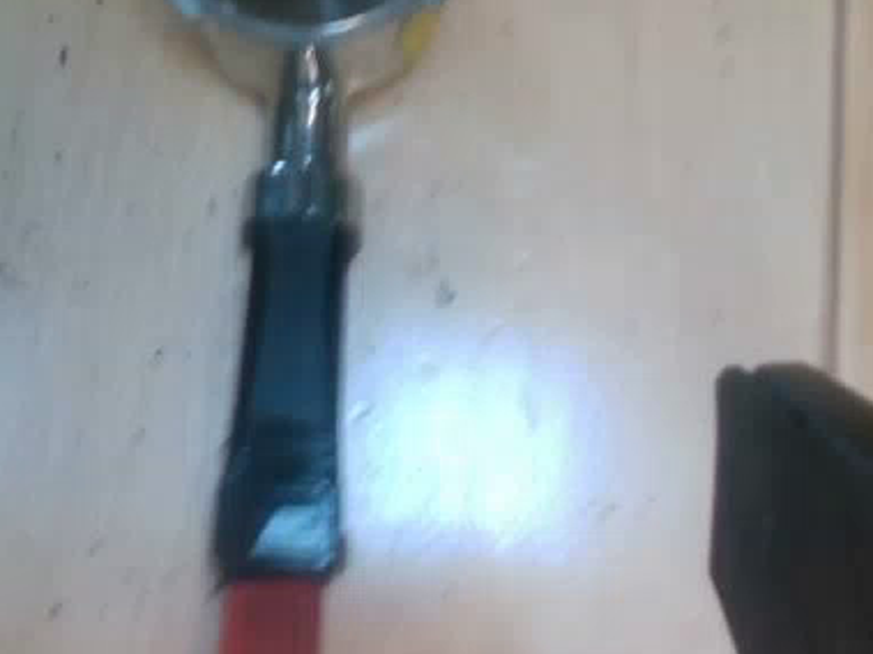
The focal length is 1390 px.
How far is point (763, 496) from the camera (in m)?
0.109
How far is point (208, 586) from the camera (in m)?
0.299
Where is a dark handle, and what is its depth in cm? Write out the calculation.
Position in the image: (277, 526)
Opposite edges: (276, 572), (292, 217)
Apparent span = sqrt((292 - 276)**2 + (572 - 217)**2) = 355 px
True span ~ 7.1 cm
Distance from the camera = focal length * true span / apparent span = 1390 * 7.1 / 355 = 27.8 cm
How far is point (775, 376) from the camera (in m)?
0.112
